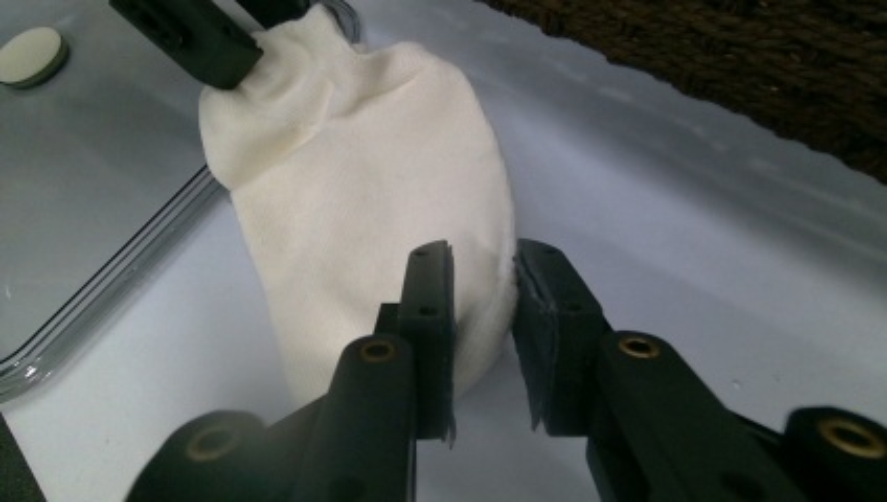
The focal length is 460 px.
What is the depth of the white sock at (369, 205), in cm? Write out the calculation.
True span ≈ 7.4 cm
Edges: (249, 250), (499, 158)
Apparent span = √((499 − 249)² + (250 − 158)²) = 266 px
Depth = focal length × true span / apparent span = 460 × 7.4 / 266 = 12.8 cm
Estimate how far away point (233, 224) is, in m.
0.161
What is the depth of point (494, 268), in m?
0.096
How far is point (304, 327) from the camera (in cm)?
10.9
